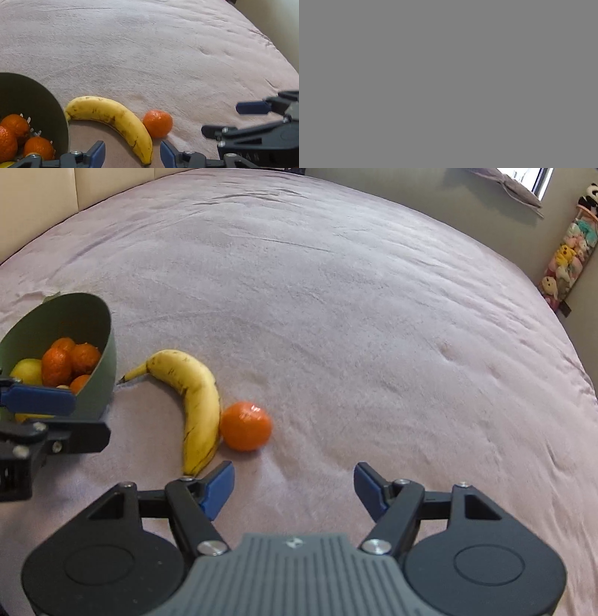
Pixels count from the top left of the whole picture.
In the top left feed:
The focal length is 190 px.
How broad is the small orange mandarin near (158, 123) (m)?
around 0.043m
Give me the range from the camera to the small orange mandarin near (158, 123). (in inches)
around 11.2in
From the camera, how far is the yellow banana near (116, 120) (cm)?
around 28.1cm
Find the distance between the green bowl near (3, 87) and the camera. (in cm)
around 22.4cm
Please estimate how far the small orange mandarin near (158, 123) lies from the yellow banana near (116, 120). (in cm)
around 6.2cm
